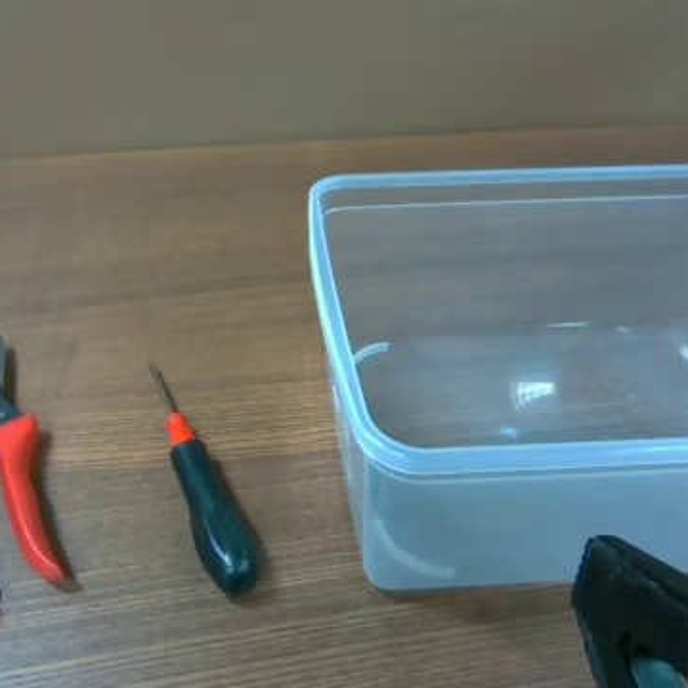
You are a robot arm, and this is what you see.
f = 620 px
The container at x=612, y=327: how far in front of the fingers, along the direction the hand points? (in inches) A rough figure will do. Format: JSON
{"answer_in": 11}
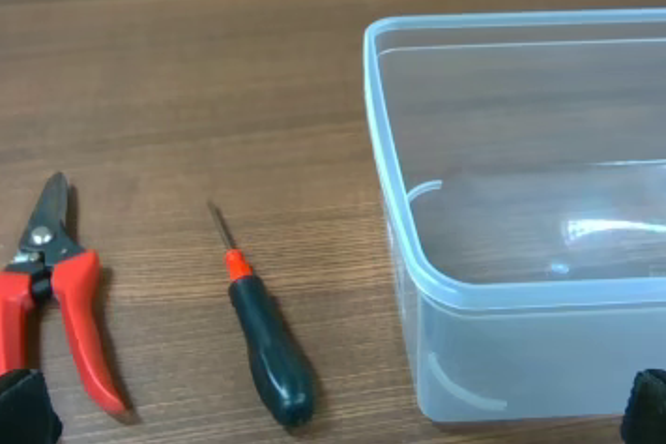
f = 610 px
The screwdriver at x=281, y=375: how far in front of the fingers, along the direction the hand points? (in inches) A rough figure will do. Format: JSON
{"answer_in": 5}
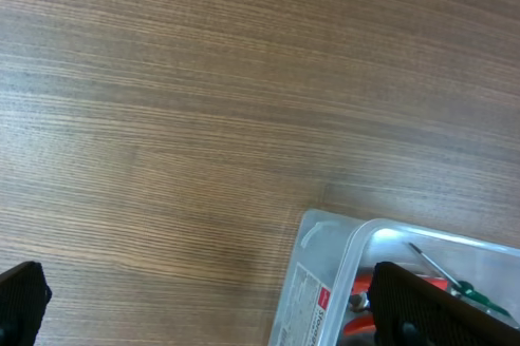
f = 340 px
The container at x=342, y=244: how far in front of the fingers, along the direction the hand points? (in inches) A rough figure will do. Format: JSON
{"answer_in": 4}
